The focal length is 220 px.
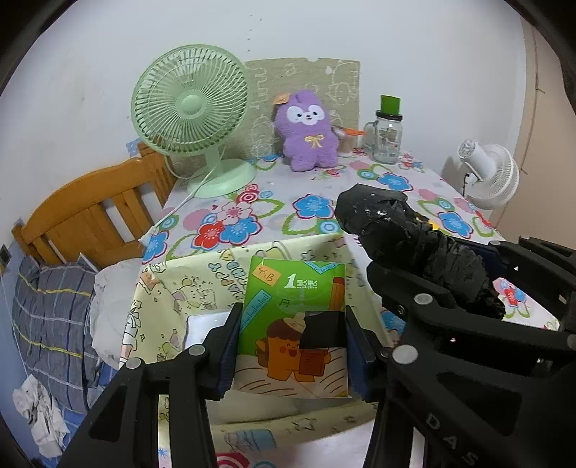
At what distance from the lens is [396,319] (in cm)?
23.0

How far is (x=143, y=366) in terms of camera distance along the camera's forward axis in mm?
60

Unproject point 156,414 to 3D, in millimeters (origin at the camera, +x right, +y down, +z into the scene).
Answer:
(-48, 59, 52)

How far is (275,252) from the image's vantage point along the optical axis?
0.20 m

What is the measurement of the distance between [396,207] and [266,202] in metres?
0.34

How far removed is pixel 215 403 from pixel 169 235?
30.9cm

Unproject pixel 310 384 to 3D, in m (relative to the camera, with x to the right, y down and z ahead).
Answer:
(0.009, 0.056, 0.082)

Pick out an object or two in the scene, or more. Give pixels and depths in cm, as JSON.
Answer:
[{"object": "yellow bag", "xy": [173, 299], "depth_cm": 21.0}, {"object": "green pouch", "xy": [293, 324], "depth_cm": 9.6}]

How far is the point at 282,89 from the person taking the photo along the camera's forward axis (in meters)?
0.47

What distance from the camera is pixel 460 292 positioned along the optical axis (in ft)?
0.24

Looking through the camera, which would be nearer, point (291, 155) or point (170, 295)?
point (170, 295)

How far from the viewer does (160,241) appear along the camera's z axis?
363mm

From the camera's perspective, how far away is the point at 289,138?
18.62 inches

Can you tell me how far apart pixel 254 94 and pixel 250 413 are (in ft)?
2.09

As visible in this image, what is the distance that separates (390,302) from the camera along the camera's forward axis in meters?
0.09

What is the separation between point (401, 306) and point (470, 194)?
891mm

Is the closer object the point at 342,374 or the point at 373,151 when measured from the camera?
the point at 342,374

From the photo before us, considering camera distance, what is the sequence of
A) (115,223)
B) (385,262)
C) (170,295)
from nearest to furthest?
(385,262)
(170,295)
(115,223)
